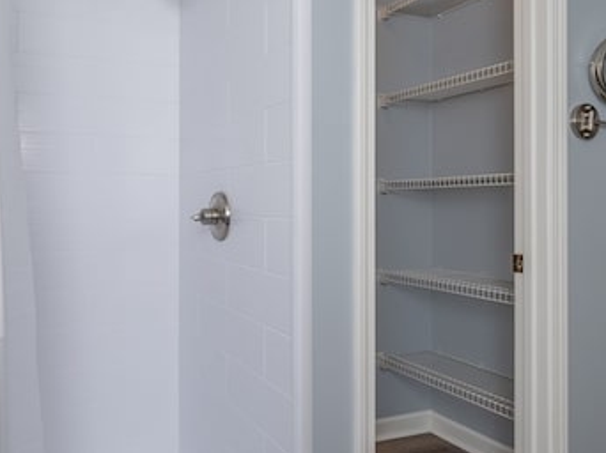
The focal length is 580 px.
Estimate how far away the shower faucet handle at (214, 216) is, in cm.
178.5
